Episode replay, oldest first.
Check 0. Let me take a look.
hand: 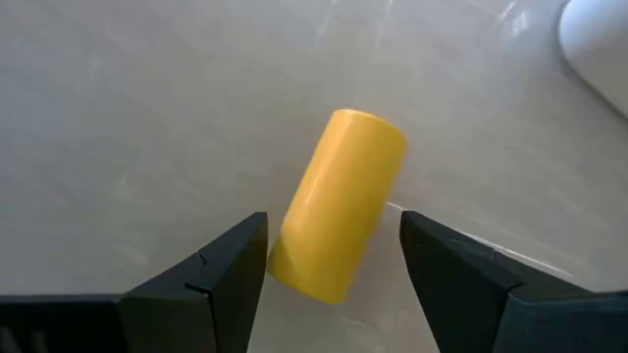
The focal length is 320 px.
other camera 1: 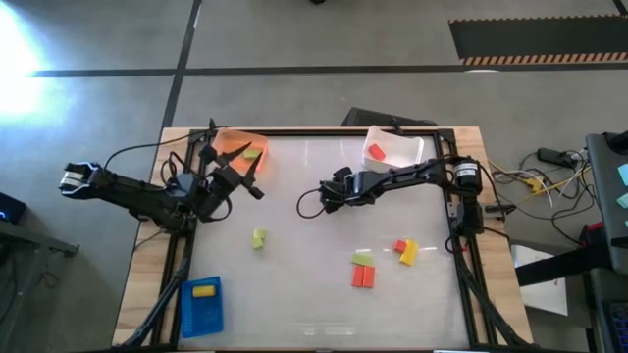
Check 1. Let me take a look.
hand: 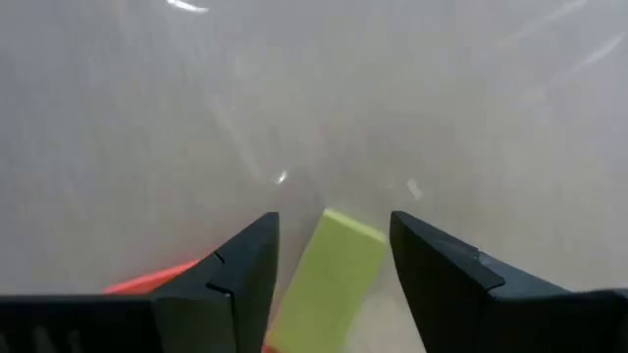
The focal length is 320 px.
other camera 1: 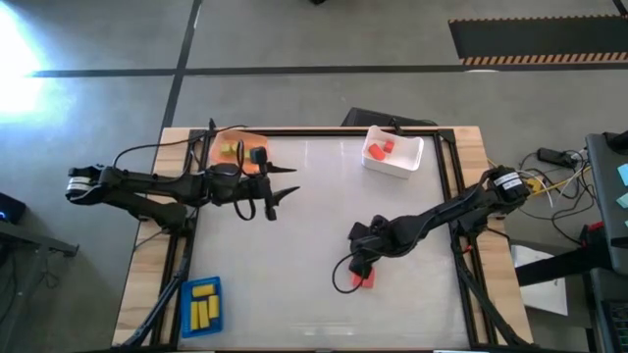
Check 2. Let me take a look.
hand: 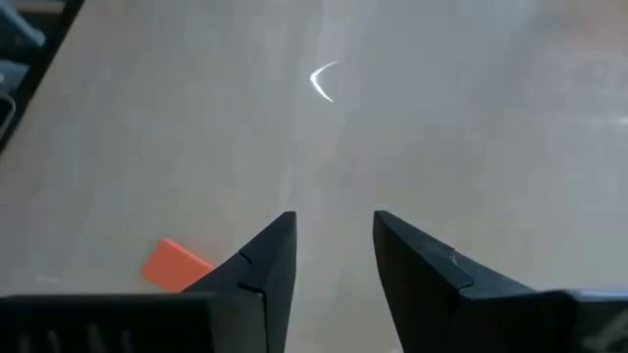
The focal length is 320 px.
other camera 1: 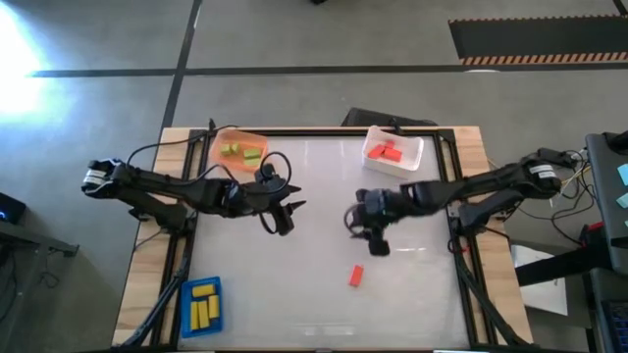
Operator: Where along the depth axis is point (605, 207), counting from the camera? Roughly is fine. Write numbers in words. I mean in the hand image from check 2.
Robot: twenty-four centimetres
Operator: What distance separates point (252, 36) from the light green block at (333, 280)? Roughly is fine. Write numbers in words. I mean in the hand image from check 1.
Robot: twelve centimetres
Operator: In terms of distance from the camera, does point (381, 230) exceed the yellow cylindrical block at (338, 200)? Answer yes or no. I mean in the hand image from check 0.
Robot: yes
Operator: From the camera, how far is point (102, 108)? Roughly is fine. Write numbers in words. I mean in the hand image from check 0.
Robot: thirteen centimetres
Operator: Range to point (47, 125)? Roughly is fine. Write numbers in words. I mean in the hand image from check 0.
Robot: twelve centimetres
